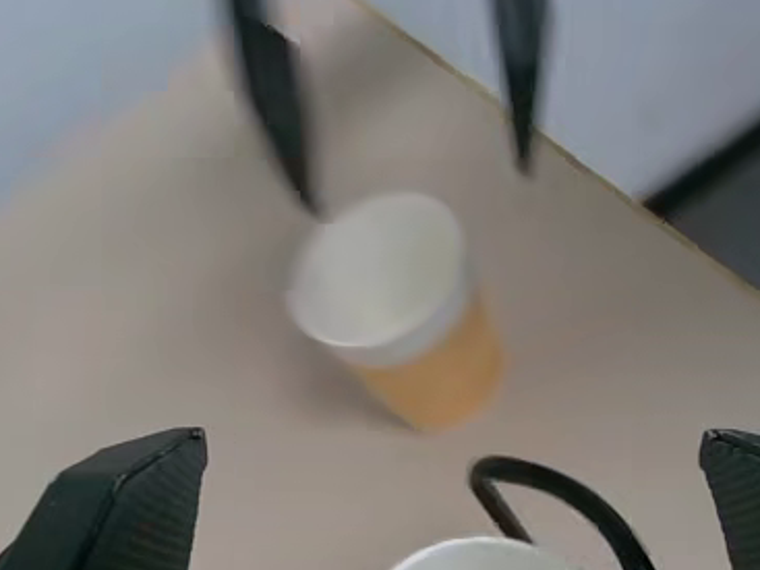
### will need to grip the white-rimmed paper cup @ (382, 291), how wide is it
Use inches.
2.5 inches.

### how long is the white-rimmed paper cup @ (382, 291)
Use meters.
0.097 meters.

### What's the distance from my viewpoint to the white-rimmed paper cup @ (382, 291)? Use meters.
0.308 meters.

